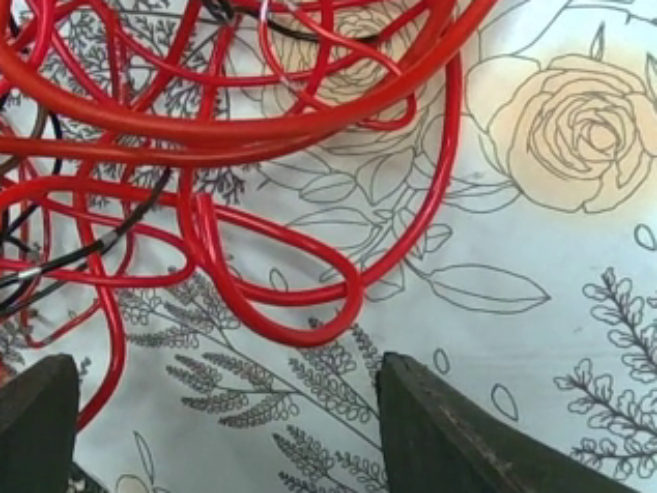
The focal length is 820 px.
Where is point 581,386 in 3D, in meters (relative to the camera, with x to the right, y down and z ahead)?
(0.043, 0.024, 0.146)

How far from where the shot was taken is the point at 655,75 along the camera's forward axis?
0.14 meters

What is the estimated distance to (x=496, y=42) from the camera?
0.483ft

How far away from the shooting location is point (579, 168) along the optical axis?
0.14 meters

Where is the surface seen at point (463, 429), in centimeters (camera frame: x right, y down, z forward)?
(1.7, 2.4, 10.7)

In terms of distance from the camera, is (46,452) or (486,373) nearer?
(46,452)

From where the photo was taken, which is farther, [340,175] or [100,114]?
[340,175]

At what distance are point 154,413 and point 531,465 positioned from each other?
3.80 inches

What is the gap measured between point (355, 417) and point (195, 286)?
1.64 inches

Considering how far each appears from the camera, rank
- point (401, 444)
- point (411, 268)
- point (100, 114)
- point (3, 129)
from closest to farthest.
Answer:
point (100, 114) → point (401, 444) → point (411, 268) → point (3, 129)

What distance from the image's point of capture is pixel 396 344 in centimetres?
15.5

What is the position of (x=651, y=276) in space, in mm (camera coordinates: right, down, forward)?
(53, 5, 142)

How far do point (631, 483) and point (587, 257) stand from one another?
0.04 m

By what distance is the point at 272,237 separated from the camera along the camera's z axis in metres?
0.15

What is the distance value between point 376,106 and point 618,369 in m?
0.07

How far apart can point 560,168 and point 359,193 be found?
3.6 cm

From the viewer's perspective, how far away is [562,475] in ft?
0.30

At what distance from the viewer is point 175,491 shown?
0.556ft

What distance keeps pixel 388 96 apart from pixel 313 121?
0.01 m

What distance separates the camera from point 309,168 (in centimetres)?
15.8

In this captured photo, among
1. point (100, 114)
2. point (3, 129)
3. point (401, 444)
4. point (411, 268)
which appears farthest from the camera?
point (3, 129)

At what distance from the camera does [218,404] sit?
166 mm

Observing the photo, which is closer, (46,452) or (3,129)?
(46,452)
